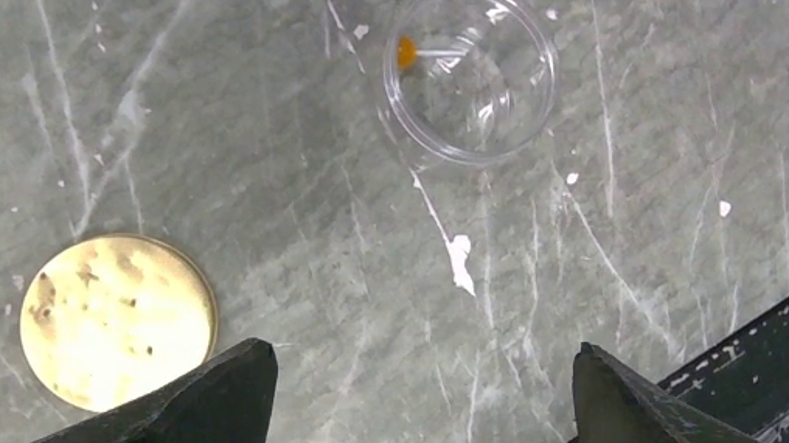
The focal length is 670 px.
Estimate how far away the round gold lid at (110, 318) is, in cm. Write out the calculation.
True size ~ 8.4 cm
Edge pixels: (27, 361), (200, 274)
Size in pixels = sqrt((200 - 27)**2 + (361 - 274)**2) = 194 px
Distance = focal length * true size / size in pixels = 670 * 8.4 / 194 = 29.0 cm
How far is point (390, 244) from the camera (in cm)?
35.6
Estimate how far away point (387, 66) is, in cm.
35.6
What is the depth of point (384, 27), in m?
0.355
